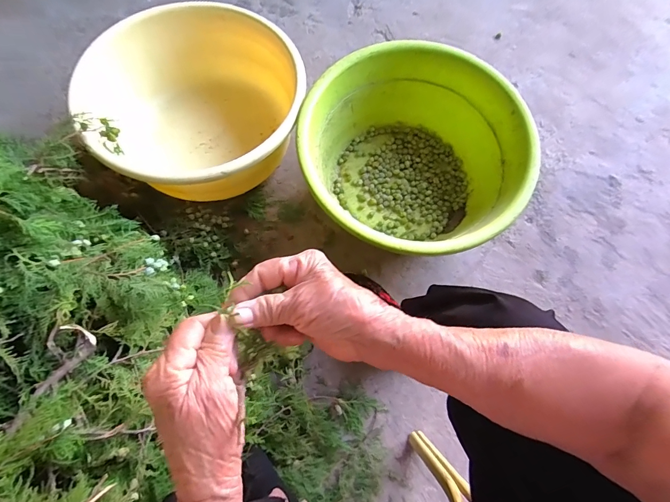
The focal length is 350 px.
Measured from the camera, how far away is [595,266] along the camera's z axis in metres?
0.784

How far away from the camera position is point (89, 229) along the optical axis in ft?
1.859

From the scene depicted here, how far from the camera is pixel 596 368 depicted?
0.756 ft

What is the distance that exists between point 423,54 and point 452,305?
579mm

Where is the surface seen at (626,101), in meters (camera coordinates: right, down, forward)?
(0.748, -0.383, 0.893)

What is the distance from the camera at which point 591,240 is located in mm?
804

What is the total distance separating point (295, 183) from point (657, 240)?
0.854m

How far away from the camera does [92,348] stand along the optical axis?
480 mm

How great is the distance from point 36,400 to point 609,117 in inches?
50.33

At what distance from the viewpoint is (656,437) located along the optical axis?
21.1 cm

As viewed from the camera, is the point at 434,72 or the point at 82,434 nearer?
the point at 82,434

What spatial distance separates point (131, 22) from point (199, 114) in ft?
0.678

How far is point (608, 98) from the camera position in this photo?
892 mm

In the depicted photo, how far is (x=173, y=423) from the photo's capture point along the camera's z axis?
20.9 centimetres

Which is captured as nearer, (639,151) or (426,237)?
(426,237)

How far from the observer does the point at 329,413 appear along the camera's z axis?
0.672 m

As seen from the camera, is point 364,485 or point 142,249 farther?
point 364,485

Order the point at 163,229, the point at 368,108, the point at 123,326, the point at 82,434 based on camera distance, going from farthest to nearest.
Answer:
the point at 368,108, the point at 163,229, the point at 123,326, the point at 82,434

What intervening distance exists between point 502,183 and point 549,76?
50.6 centimetres

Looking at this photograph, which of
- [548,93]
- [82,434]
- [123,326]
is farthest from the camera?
[548,93]

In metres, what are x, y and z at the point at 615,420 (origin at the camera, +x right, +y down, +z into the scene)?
(0.182, 0.110, 0.226)

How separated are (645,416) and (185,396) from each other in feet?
0.933

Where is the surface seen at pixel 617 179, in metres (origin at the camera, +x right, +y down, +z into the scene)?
(0.686, -0.174, 0.843)
